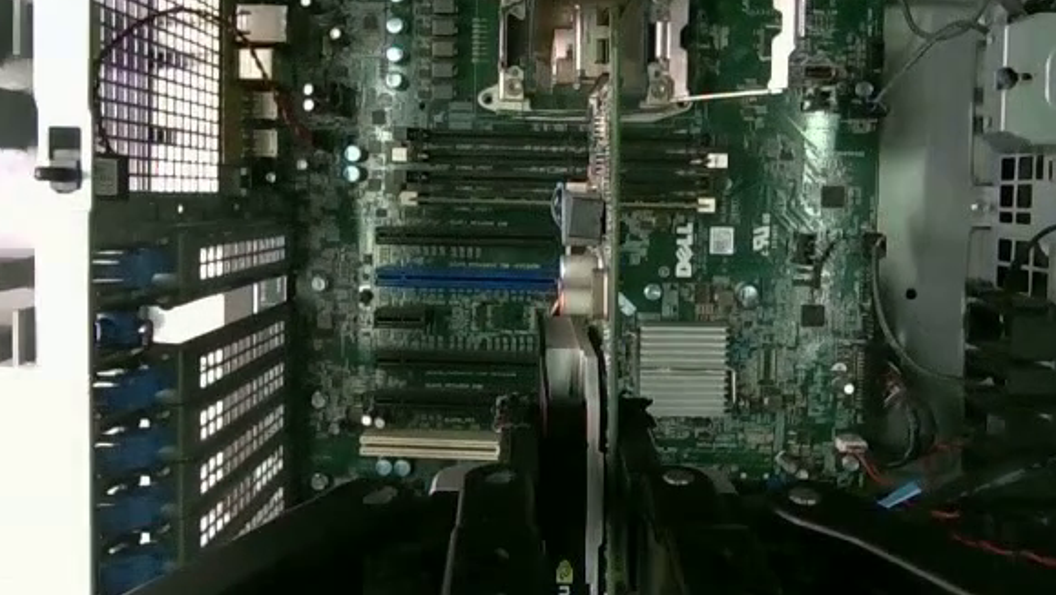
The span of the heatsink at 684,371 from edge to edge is 4 centimetres.
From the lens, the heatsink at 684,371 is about 35 centimetres away.
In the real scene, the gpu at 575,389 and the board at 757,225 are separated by 23 centimetres, point to point.
